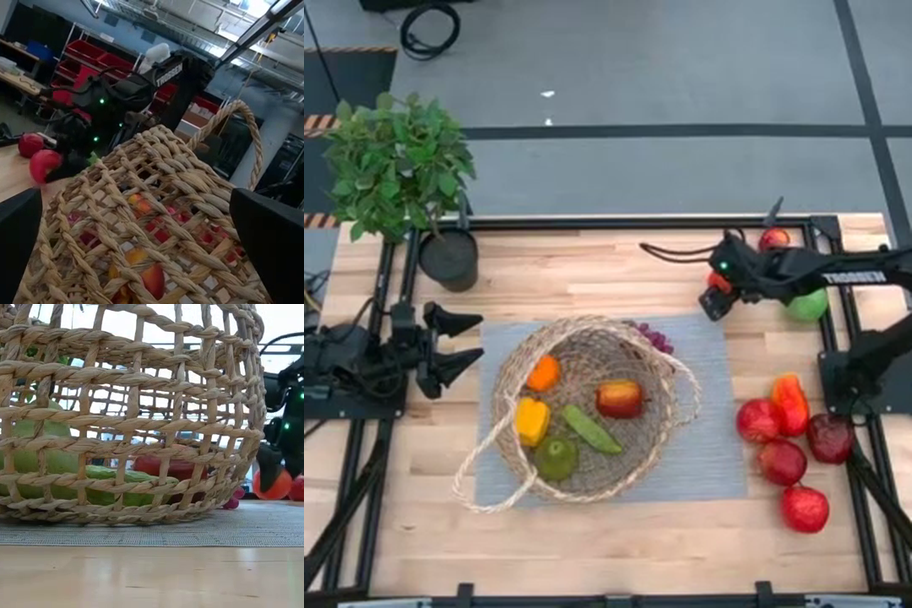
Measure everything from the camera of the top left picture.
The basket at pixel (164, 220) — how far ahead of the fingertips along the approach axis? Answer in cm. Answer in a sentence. To be level with the basket at pixel (164, 220), the gripper must still advance 4.1 centimeters.
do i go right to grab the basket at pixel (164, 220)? yes
